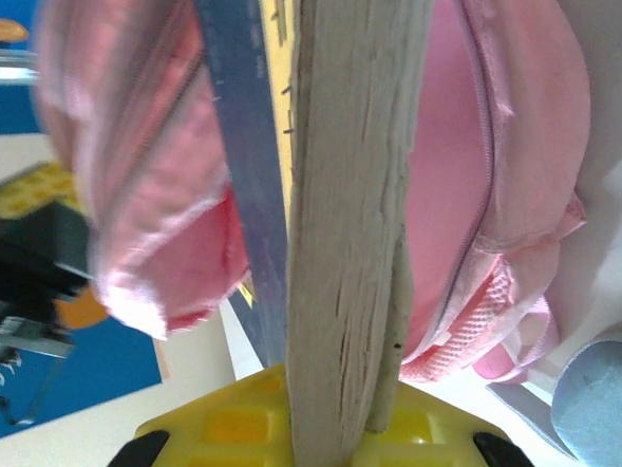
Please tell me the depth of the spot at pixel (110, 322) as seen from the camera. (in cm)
78.2 centimetres
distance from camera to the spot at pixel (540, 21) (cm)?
18.9 centimetres
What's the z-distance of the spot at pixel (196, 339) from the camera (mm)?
850 millimetres
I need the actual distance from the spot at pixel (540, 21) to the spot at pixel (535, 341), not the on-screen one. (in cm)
17.5 centimetres
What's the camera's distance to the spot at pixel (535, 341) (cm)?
24.5 centimetres
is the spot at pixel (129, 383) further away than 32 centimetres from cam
yes
